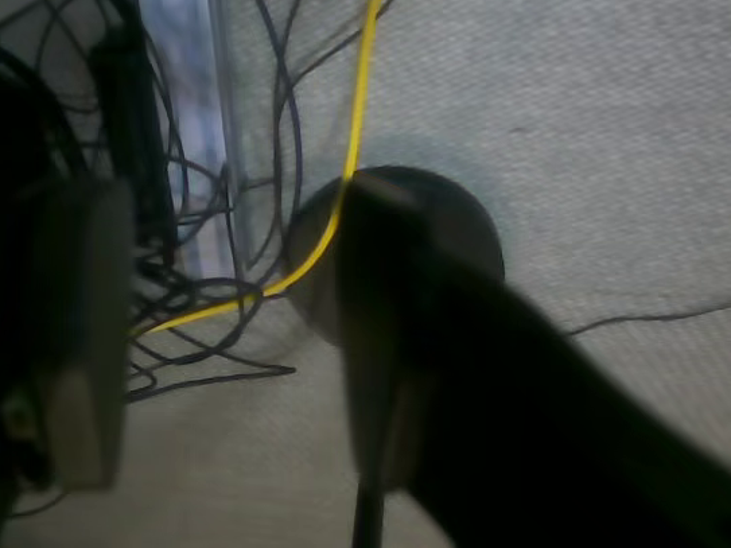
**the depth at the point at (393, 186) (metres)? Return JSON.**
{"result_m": 0.693}

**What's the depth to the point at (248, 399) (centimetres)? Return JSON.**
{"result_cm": 87.9}

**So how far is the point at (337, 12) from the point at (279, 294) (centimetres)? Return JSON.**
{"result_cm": 30.0}

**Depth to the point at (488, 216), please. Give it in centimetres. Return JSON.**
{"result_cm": 71.4}

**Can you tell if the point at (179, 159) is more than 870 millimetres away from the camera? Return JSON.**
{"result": false}

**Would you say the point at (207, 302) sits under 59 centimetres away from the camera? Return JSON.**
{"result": false}

